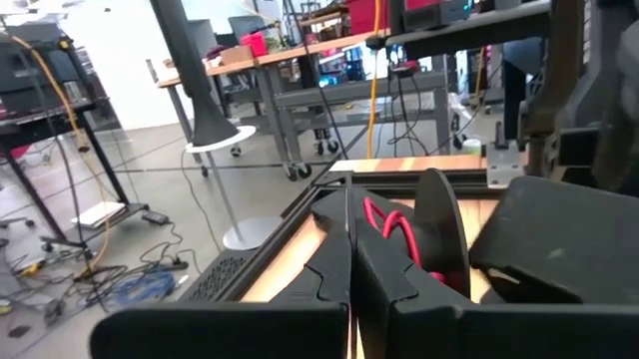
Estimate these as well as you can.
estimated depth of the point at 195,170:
3.47 meters
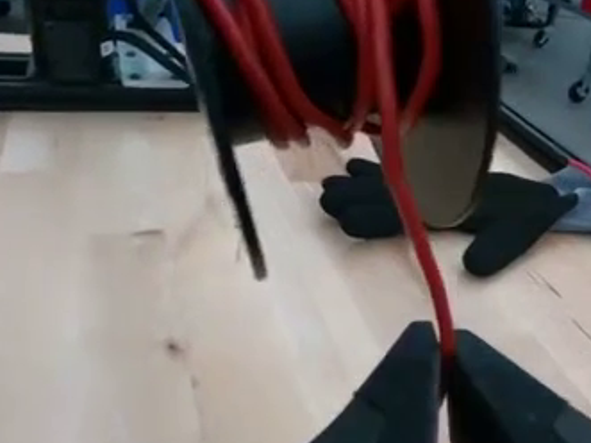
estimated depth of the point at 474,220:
0.37 meters
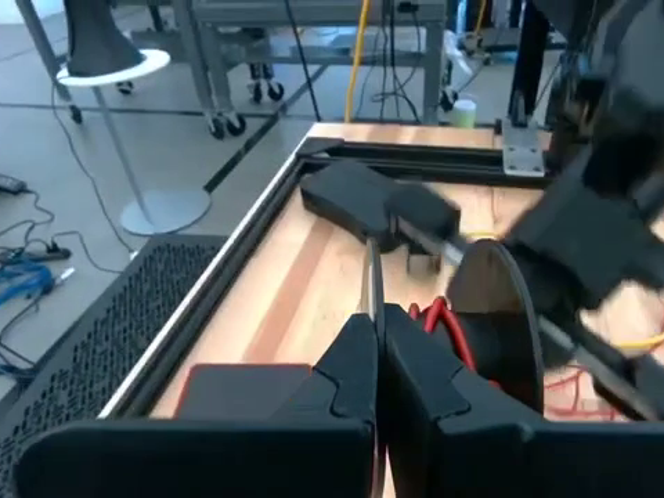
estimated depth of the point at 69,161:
2.51 meters
